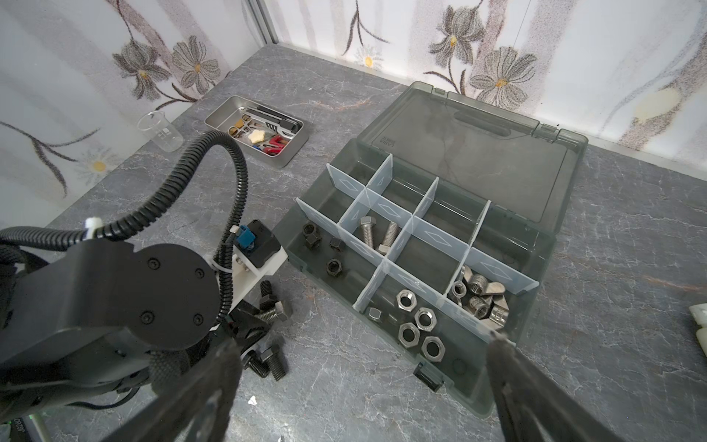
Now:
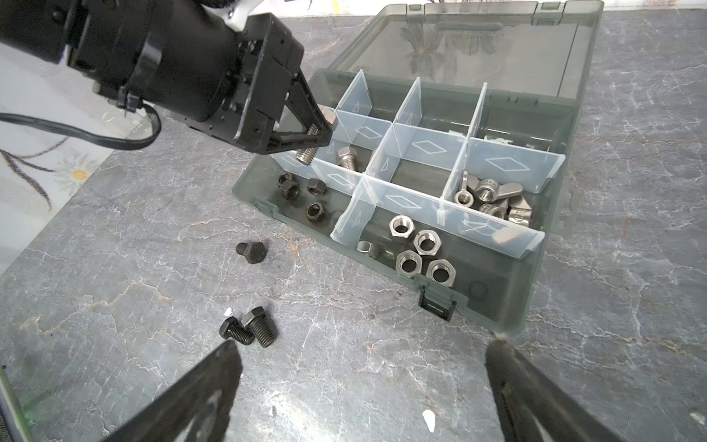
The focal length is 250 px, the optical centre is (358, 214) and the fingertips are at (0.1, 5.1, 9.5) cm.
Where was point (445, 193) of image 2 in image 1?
[447, 290]
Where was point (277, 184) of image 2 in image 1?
[303, 233]
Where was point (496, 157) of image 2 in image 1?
[488, 264]
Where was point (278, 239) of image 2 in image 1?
[297, 283]
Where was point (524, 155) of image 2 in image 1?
[509, 271]
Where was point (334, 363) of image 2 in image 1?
[337, 407]
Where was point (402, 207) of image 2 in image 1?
[409, 284]
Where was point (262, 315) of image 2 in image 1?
[277, 352]
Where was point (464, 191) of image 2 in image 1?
[460, 282]
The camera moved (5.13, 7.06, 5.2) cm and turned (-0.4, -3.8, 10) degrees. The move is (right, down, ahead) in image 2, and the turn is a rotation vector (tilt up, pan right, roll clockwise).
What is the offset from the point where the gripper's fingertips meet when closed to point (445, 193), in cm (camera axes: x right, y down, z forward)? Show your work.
In image 1: (447, 290)
Lens distortion: small, but non-square pixels can throw off triangulation
Estimated depth ≈ 20.3 cm
Right of the camera = (x − centre x) × depth ÷ focal length = (445 − 358) × 20.3 ÷ 250 = 7.1 cm
Down from the camera = (y − centre y) × depth ÷ focal length = (193 − 214) × 20.3 ÷ 250 = -1.7 cm
From the fingertips = (right, down, depth) − fingertips = (7.1, -1.7, 20.3) − (0.1, 5.1, 9.5) = (7.0, -6.8, 10.8) cm
Between the fingers? no
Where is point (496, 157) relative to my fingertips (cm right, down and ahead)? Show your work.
In image 1: (488, 264)
Lens distortion: small, but non-square pixels can throw off triangulation
Estimated depth ≈ 22.3 cm
Right of the camera ≈ 12.3 cm
Down from the camera ≈ -4.8 cm
From the fingertips = (right, down, depth) − fingertips = (12.3, -4.8, 22.3) − (0.1, 5.1, 9.5) = (12.2, -9.9, 12.8) cm
Between the fingers? no
